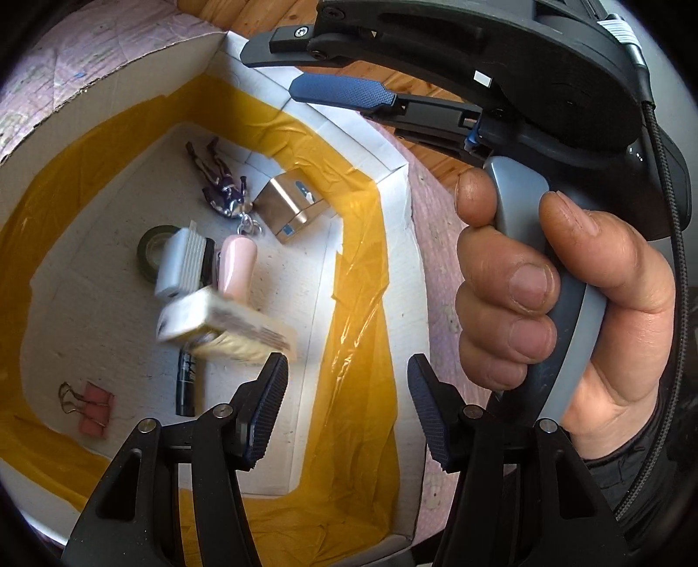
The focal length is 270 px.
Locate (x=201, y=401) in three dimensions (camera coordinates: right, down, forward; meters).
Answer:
(-0.101, 0.079, 0.159)

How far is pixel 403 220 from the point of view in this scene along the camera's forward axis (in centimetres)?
21.3

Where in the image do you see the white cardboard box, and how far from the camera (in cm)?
(395, 174), 25.0 cm

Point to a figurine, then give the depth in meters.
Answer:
[216,178], 0.216 meters

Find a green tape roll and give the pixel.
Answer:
(150, 251)

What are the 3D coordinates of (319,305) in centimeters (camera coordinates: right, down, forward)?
(-2.5, 1.7, 26.4)

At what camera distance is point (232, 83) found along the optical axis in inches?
6.94

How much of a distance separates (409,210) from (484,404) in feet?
1.427

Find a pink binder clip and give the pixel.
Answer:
(93, 414)

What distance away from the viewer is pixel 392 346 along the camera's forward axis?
16.8cm

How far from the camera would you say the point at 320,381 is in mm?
208

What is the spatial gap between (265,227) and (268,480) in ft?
0.744

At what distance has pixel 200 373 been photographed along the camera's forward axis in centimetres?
16.6

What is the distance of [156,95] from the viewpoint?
0.118 metres

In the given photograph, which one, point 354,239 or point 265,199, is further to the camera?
point 354,239

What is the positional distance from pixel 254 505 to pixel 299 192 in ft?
0.830

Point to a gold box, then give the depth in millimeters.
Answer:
(292, 207), 226 millimeters

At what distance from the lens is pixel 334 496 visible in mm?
137

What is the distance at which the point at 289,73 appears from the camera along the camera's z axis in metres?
0.173

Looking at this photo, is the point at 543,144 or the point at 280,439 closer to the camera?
the point at 543,144

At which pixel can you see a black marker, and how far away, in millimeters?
(186, 380), 147 millimeters

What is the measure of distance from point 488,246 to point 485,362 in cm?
4.1

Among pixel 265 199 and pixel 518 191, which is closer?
pixel 518 191
